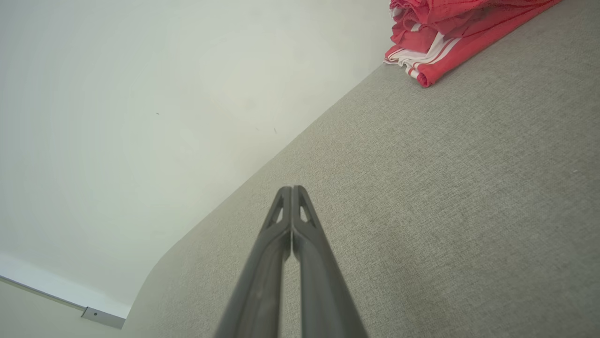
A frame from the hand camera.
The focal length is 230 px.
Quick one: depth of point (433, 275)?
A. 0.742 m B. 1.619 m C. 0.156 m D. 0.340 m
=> C
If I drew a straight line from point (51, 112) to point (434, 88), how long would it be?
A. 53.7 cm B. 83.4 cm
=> B
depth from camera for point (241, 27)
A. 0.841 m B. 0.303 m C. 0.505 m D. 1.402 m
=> C
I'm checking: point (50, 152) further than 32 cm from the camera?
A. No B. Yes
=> B
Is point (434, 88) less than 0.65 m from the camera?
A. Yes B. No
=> A
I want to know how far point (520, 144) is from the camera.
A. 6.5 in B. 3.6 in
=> A
